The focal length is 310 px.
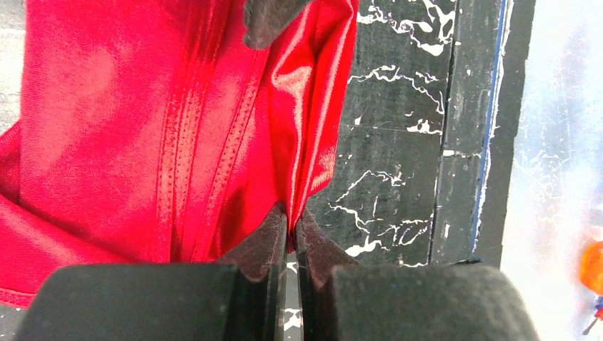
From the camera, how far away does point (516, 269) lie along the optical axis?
38.4 cm

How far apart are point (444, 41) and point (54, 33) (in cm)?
26.4

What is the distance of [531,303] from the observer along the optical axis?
0.42m

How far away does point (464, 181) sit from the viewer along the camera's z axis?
30.1 cm

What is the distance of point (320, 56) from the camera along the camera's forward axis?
15.8 cm

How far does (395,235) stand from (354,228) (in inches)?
1.85

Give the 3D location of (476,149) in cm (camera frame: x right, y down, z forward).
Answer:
(17.1, -2.1, 30.5)

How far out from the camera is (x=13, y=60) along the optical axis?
0.12 meters

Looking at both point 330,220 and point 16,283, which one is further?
point 330,220

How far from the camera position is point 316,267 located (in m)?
0.07

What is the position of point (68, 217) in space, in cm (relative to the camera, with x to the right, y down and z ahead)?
(-10.1, 2.1, 13.0)

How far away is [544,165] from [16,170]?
497mm

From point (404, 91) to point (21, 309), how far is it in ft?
0.87

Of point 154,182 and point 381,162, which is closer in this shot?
point 154,182

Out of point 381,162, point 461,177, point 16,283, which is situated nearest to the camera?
point 16,283

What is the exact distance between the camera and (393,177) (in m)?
0.25

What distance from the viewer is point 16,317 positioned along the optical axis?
135mm
